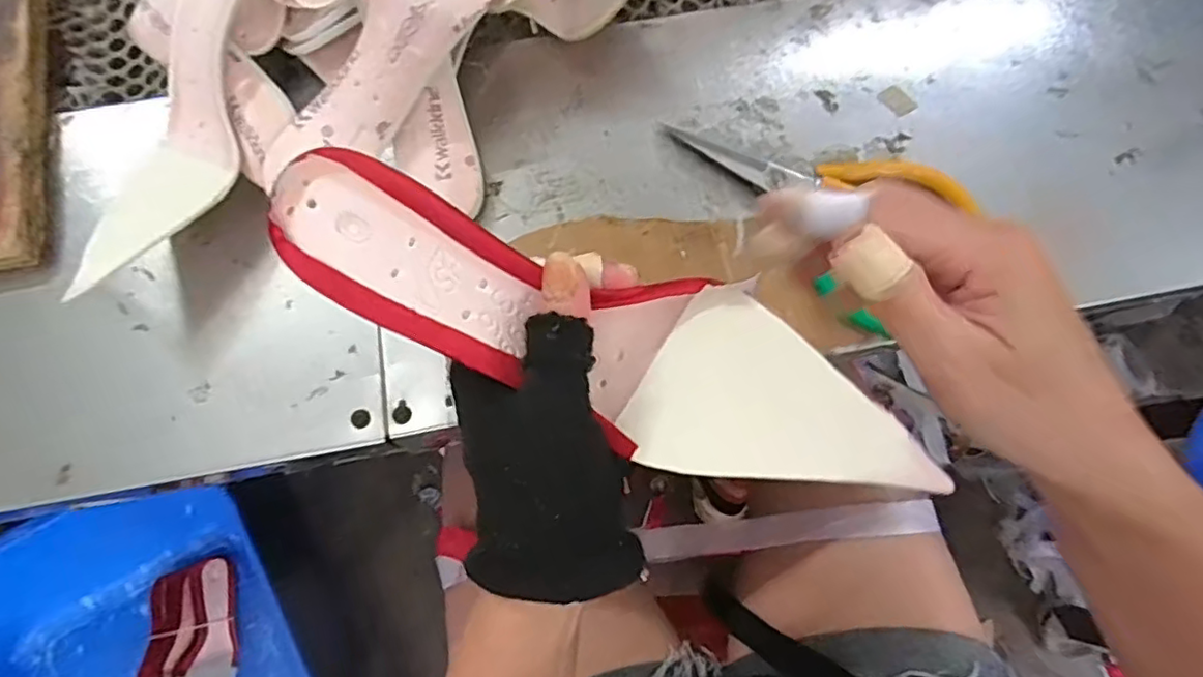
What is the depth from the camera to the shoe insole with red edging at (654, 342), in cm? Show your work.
Opposite edges: (276, 247), (937, 466)
True span across the view ~ 24.4 cm
Span in the image = sqrt((937 - 276)**2 + (466 - 247)**2) = 696 px
Focal length ~ 630 px
Depth = focal length * true span / span in the image = 630 * 24.4 / 696 = 22.1 cm
